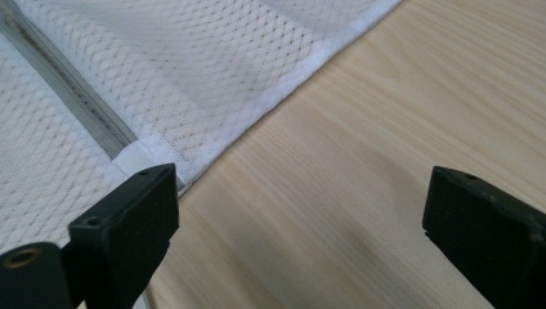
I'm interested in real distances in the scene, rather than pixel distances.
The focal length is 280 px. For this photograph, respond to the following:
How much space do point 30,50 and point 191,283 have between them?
166 millimetres

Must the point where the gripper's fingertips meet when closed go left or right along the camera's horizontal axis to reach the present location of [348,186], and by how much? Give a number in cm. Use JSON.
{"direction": "right", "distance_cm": 2.7}

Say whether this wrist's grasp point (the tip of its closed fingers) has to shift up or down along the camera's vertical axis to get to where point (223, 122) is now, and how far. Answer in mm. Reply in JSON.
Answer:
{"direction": "up", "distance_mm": 23}

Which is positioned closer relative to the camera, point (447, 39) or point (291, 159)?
point (291, 159)

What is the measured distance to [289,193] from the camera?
0.133 metres

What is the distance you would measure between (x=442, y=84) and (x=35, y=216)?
21.8cm

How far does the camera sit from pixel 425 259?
0.120 metres

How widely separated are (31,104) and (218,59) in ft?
0.342

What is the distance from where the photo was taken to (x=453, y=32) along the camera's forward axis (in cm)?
17.3

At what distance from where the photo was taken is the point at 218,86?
0.158 metres

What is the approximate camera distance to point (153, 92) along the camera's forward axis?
0.504 ft

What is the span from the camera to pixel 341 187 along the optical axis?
0.134 metres

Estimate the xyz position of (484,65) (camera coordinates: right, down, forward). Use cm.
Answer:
(12.4, -5.2, 16.2)

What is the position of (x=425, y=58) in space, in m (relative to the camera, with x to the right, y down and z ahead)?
(0.091, -0.057, 0.165)

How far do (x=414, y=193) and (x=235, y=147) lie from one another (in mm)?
90

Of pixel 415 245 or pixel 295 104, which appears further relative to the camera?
pixel 295 104

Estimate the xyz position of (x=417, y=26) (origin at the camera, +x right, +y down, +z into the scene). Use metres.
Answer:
(0.092, -0.081, 0.176)

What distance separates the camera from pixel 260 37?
0.172 m

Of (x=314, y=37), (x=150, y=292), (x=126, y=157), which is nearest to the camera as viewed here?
(x=150, y=292)

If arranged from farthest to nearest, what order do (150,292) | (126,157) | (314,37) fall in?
1. (314,37)
2. (126,157)
3. (150,292)

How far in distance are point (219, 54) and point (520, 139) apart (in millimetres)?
170

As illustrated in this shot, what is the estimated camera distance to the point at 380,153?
0.141m

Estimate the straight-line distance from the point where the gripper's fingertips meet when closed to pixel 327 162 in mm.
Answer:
33

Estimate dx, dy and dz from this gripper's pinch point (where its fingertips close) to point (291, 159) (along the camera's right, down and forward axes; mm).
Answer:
(1, -4, 28)

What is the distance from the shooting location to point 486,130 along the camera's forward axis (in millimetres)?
145

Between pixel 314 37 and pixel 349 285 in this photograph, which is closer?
pixel 349 285

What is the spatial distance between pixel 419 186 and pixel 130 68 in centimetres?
16.6
